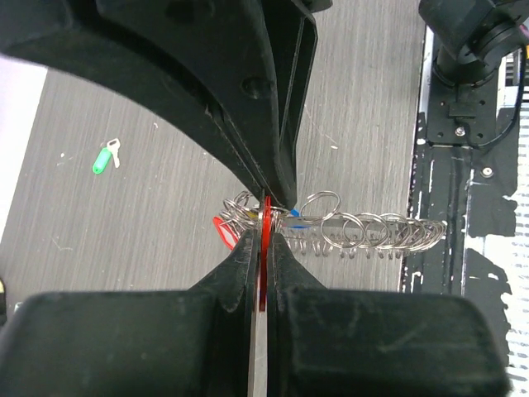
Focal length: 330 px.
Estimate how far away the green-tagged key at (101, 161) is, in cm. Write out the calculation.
Physical span ≈ 4.8 cm
Endpoints: (95, 173), (108, 149)
Span in the image = √((108 − 95)² + (173 − 149)²) = 27 px
Depth = focal length × physical span / span in the image = 330 × 4.8 / 27 = 58.7 cm
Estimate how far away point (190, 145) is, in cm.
50.6
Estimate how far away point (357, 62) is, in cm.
44.0
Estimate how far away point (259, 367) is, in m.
0.111
